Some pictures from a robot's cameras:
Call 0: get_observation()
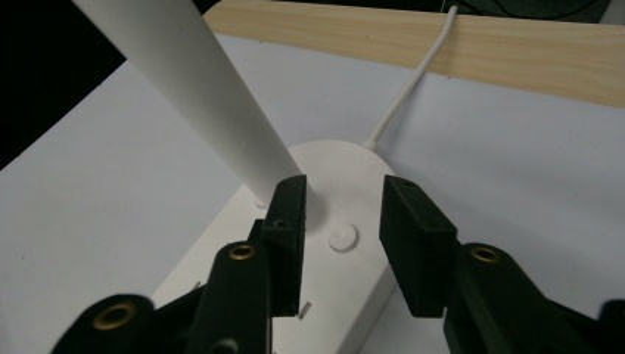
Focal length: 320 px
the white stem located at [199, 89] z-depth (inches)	3.4
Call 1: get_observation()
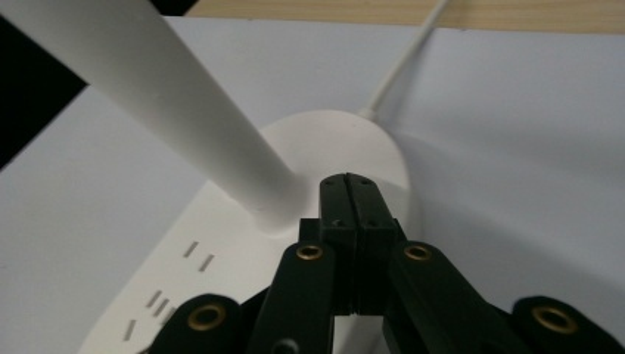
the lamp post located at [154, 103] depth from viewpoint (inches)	2.9
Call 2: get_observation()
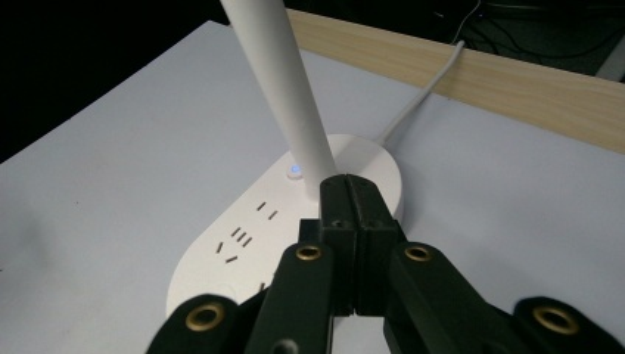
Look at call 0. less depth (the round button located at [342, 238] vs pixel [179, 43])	pixel [179, 43]
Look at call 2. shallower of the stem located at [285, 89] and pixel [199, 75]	stem located at [285, 89]
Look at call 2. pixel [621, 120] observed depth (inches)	9.4
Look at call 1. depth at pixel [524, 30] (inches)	6.9
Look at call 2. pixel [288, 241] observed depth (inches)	7.8
